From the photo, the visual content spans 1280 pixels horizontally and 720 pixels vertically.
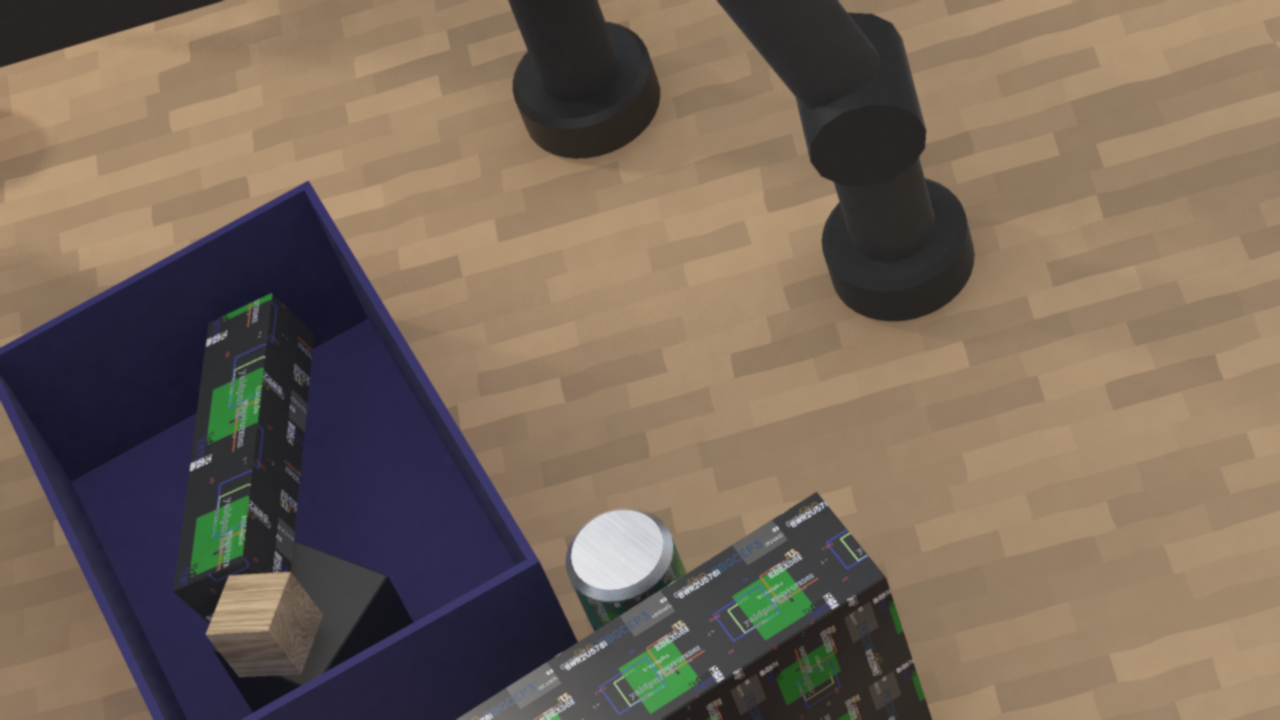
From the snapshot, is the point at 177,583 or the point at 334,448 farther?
the point at 334,448

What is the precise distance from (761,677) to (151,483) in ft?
1.54

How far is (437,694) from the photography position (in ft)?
5.33

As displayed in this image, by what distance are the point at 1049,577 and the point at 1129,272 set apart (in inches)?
7.69

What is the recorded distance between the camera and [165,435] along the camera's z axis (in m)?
1.85

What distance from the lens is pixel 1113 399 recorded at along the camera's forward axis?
5.623 feet

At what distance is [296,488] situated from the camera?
5.597 feet

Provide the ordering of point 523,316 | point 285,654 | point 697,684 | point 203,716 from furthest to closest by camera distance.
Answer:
point 523,316, point 203,716, point 285,654, point 697,684

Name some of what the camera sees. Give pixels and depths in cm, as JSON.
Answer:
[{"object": "box", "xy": [245, 452], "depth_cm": 168.5}]

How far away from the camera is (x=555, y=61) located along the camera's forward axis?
1.85m

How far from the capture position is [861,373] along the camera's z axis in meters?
1.76

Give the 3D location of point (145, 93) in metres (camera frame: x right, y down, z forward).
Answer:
(-0.305, -0.164, 2.019)

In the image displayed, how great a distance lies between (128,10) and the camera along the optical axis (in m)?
2.34

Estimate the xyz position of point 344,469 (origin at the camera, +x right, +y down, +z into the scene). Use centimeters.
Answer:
(-16.3, 6.0, 180.3)

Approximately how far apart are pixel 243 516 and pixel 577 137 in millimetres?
349

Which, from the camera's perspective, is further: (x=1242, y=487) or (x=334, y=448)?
(x=334, y=448)

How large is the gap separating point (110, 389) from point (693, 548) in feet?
1.12

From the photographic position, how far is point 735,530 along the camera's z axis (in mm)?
1721
